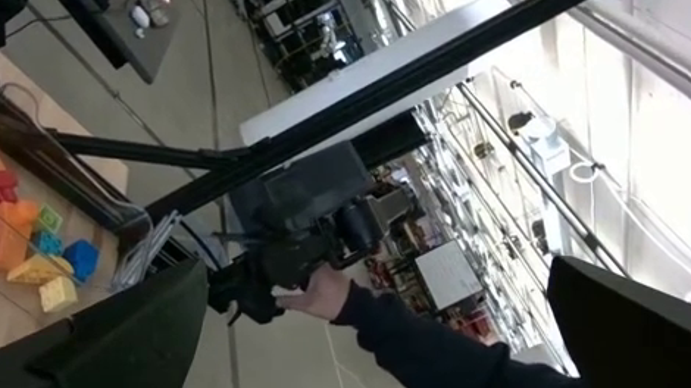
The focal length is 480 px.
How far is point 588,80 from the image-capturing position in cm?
393.5

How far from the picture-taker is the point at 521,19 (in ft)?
2.225

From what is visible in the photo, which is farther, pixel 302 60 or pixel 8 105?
pixel 302 60

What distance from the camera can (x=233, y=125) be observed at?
13.456 feet

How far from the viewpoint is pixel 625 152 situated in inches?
153.79

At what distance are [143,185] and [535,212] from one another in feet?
12.756

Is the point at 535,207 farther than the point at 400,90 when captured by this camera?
Yes

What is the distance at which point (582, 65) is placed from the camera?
3914 mm

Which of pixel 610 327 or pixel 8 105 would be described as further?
pixel 8 105

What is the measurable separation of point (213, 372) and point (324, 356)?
5.465ft

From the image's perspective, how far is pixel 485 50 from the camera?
0.693 metres

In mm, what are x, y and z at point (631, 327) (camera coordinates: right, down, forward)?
(49, 23, 82)

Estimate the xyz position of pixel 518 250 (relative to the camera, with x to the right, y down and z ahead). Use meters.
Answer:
(1.770, 0.580, 4.906)

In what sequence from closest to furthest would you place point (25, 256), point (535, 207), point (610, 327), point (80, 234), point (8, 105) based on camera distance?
1. point (610, 327)
2. point (25, 256)
3. point (8, 105)
4. point (80, 234)
5. point (535, 207)

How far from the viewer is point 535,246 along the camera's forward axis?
4.810 meters

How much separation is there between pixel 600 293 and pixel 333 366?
4115 mm

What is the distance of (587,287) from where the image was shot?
0.306 feet

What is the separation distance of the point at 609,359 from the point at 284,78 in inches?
214.53

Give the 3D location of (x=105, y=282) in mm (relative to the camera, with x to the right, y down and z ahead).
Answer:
(-345, 127, 676)

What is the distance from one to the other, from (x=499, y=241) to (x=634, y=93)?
198.5cm

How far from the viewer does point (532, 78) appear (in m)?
4.653

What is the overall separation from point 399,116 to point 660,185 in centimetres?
233.1

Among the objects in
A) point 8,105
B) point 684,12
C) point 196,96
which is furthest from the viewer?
point 196,96
